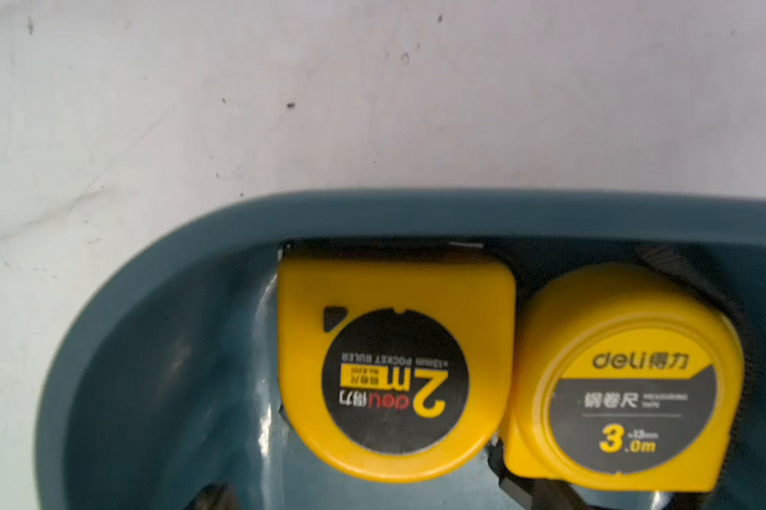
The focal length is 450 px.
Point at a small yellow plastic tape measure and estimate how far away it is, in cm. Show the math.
Position in the image: (630, 357)
Opposite edges: (516, 361), (738, 398)
Size in the image = sqrt((738 - 516)^2 + (398 - 361)^2) = 225 px
Physical size ≈ 5.3 cm
Distance from the camera = focal length * physical size / size in the image = 450 * 5.3 / 225 = 10.6 cm
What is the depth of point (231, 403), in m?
0.133
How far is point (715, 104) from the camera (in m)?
0.112
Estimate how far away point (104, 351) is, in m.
0.069
